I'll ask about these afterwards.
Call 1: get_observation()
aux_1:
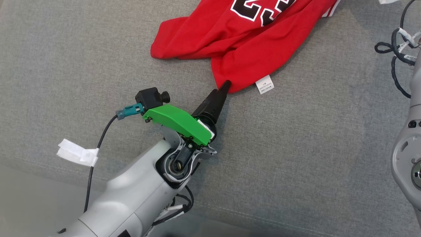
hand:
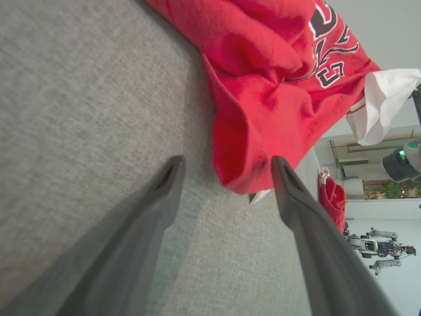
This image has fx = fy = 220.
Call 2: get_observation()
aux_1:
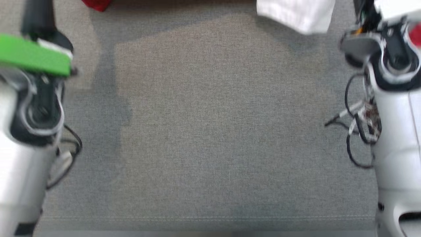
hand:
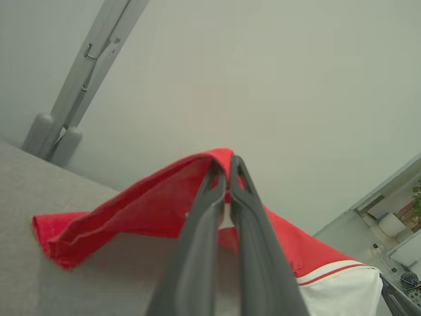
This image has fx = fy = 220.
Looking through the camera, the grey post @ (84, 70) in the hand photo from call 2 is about 448 mm away.
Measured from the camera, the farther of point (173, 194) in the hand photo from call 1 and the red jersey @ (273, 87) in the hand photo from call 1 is the red jersey @ (273, 87) in the hand photo from call 1.
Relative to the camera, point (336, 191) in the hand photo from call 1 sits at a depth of 420 mm.
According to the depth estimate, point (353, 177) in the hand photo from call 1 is 4455 mm from the camera.
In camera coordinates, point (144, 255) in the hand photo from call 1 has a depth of 64 mm.
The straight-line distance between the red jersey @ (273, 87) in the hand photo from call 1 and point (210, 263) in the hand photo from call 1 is 106 mm.
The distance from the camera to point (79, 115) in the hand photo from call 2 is 501 mm.
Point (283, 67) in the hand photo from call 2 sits 487 mm from the camera.
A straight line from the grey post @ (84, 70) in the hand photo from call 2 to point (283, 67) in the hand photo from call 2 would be 437 mm long.
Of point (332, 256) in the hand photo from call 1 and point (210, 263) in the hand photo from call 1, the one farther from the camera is point (210, 263) in the hand photo from call 1.
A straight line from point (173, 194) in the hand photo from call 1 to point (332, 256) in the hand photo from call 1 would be 56 mm long.
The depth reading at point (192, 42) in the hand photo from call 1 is 107 mm.
